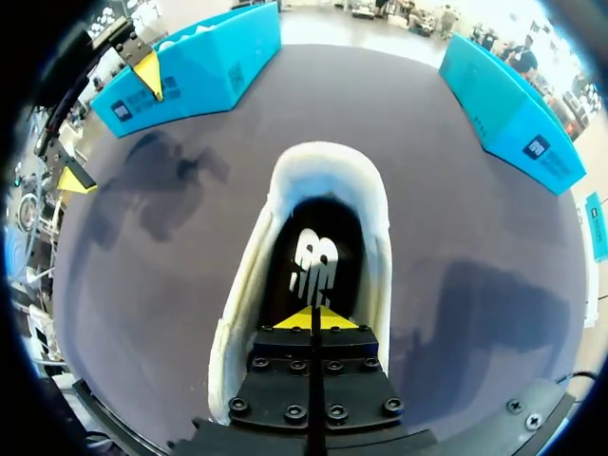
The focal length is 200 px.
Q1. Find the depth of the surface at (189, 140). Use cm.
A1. 22.5 cm

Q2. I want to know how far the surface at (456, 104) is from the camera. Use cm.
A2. 26.3 cm

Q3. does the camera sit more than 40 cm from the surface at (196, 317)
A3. no

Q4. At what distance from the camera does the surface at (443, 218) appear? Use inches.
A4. 7.3 in

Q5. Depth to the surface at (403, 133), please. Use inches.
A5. 8.8 in

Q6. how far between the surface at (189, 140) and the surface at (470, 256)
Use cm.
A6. 39.4 cm

